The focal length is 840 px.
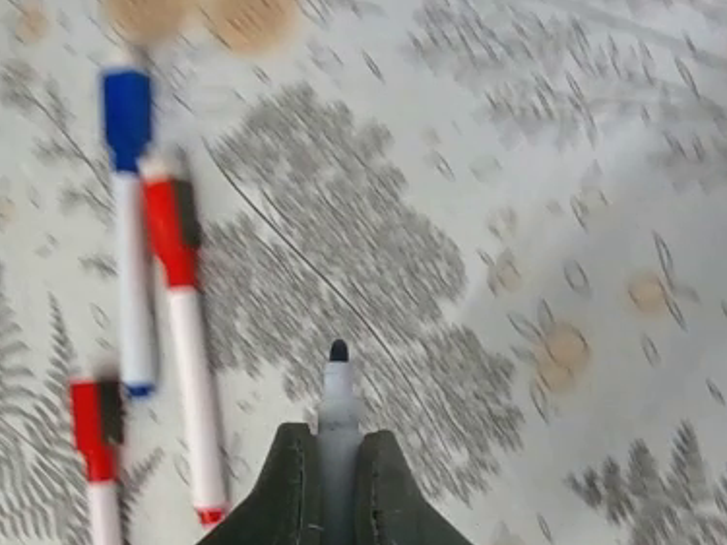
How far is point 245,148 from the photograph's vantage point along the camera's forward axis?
0.857 feet

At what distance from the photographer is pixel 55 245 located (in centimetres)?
28.9

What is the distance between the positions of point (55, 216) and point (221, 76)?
0.08m

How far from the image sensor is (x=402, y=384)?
234 millimetres

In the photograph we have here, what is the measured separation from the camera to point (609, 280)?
8.44 inches

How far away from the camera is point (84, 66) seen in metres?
0.29

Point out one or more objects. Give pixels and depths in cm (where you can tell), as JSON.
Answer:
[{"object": "red-capped pen", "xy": [187, 359], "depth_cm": 25.6}, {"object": "blue-capped pen", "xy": [132, 241], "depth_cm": 26.6}, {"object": "white pen", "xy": [336, 396]}]

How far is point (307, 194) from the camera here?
25.1 cm

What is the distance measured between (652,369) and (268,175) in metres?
0.12

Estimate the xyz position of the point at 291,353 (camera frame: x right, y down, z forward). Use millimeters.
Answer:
(-22, 24, 249)

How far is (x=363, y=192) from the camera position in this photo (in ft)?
0.80

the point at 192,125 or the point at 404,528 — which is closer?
the point at 404,528

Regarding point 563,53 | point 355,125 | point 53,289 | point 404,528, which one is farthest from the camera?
point 53,289

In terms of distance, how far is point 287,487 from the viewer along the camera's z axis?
10.8cm

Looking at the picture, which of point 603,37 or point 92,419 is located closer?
point 603,37

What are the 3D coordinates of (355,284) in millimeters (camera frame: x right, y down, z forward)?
(-2, 4, 242)

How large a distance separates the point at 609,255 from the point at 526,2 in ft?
0.23

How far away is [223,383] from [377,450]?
0.457ft
